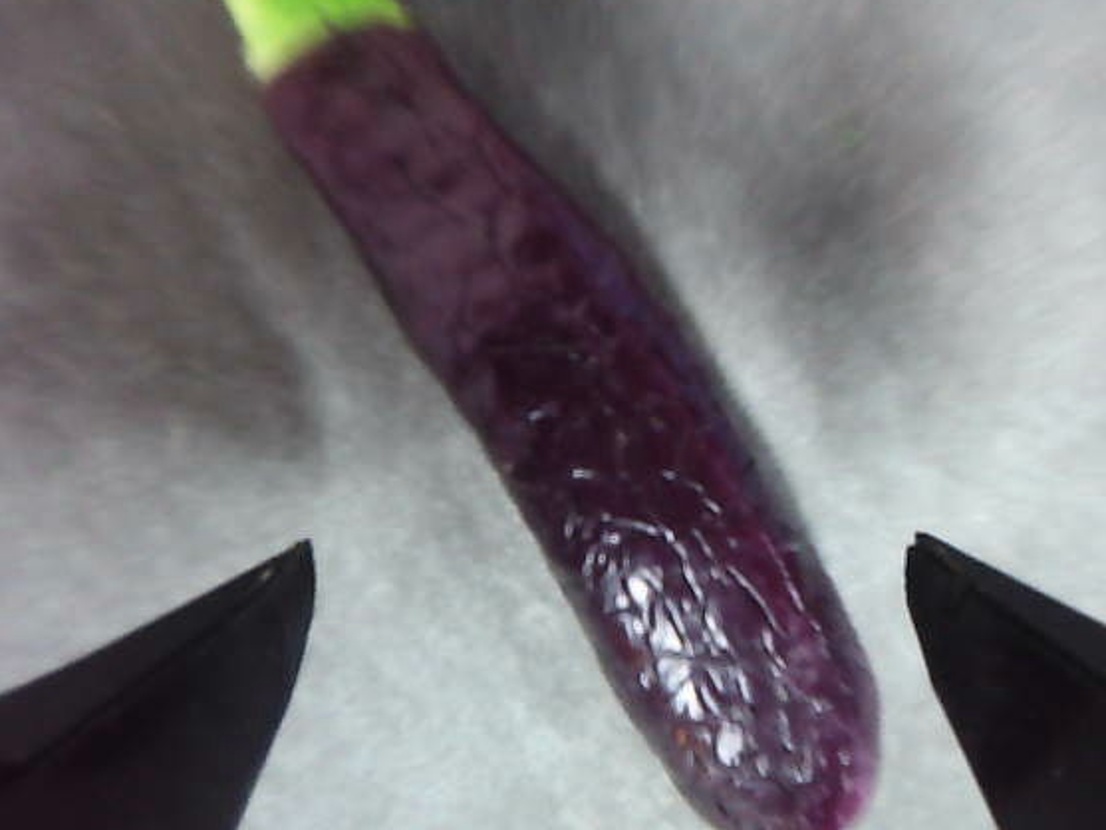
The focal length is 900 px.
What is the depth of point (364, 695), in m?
0.159
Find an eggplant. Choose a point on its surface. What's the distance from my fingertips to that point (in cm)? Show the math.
Where the fingertips would meet: at (614, 568), depth ≈ 13.3 cm
Eggplant: at (600, 487), depth ≈ 12.5 cm
Ahead = object depth - fingertip depth = 12.5 - 13.3 = -0.8 cm
Right of the fingertips ≈ -0.2 cm
Down from the fingertips ≈ -1.3 cm
Distance = sqrt(ahead^2 + right^2 + down^2) = sqrt((-0.8)^2 + (-0.2)^2 + (-1.3)^2) = 1.5 cm
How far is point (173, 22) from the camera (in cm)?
13.8
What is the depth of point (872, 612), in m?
0.168
